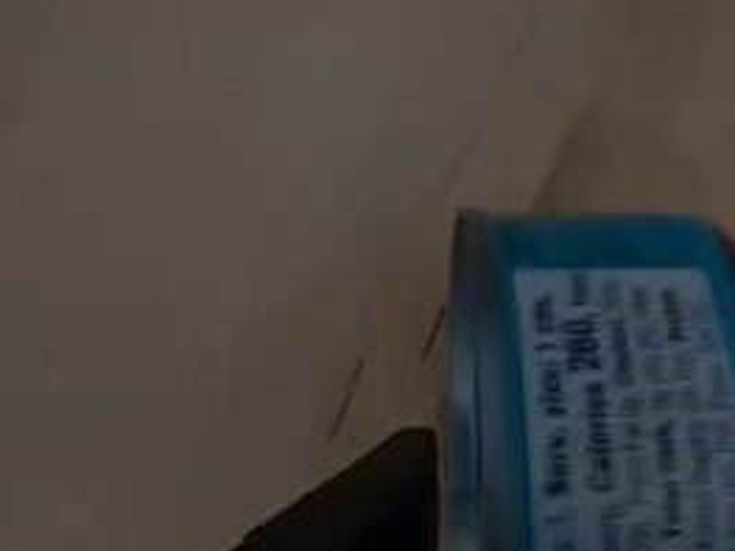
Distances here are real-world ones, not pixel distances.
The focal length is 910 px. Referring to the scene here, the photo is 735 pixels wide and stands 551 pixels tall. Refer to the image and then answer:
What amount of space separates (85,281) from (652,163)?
10.6 centimetres

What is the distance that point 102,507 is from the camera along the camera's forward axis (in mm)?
172

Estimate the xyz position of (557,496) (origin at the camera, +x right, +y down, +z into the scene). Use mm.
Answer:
(18, 21, 85)

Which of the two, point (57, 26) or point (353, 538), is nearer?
point (353, 538)

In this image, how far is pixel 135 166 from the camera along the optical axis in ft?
0.569

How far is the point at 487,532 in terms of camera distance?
0.087m

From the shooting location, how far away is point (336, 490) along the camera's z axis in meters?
0.087

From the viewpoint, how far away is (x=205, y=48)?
17.3 centimetres

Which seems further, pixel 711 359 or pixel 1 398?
pixel 1 398

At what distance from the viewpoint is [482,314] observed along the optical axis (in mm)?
99

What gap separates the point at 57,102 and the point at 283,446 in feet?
0.240

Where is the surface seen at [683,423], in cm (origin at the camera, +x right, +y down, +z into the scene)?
(3.1, 1.5, 8.6)

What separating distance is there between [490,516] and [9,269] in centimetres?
11.7

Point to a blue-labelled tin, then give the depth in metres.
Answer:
[616, 507], 0.084 metres

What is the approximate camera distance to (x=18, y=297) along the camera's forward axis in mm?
175

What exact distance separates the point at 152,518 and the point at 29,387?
32 mm

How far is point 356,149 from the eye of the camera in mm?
170
